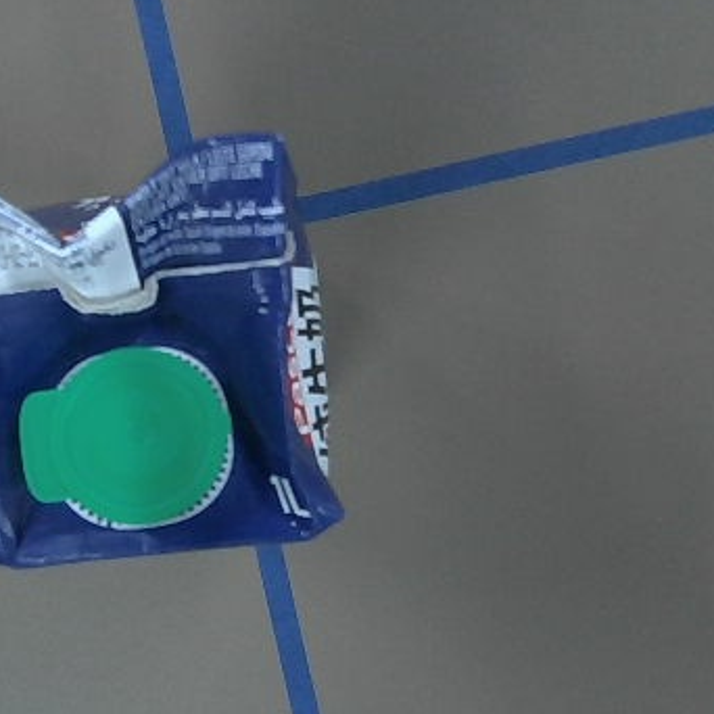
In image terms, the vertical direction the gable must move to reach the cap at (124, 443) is down.
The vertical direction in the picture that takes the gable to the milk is down.
